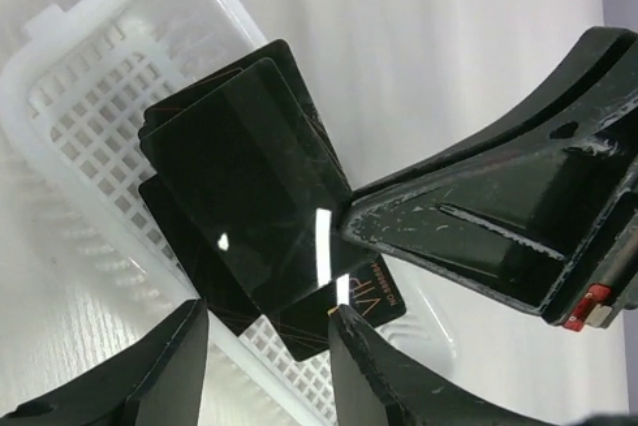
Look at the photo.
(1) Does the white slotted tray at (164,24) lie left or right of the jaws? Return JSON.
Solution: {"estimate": "left"}
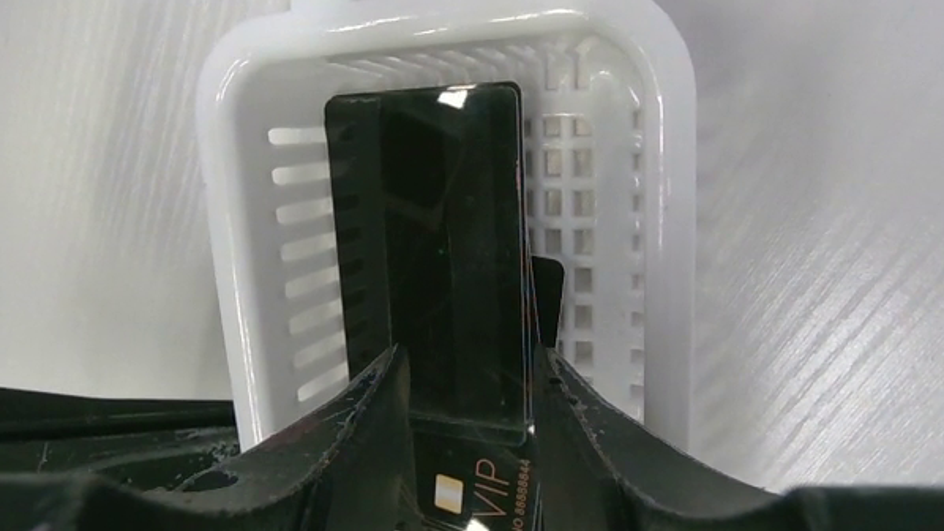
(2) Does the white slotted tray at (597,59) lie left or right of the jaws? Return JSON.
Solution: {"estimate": "right"}
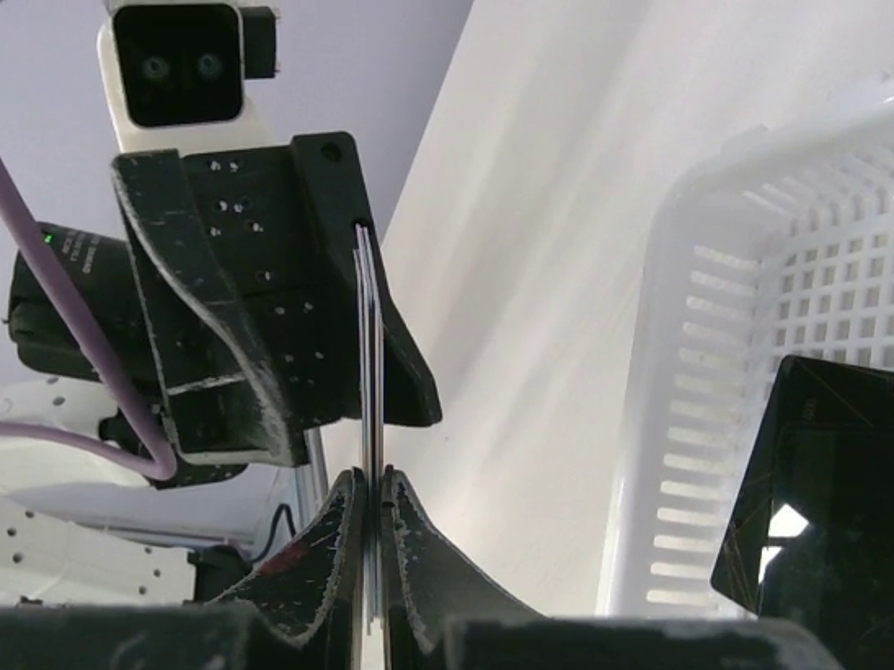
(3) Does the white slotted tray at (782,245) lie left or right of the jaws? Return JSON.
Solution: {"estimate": "right"}
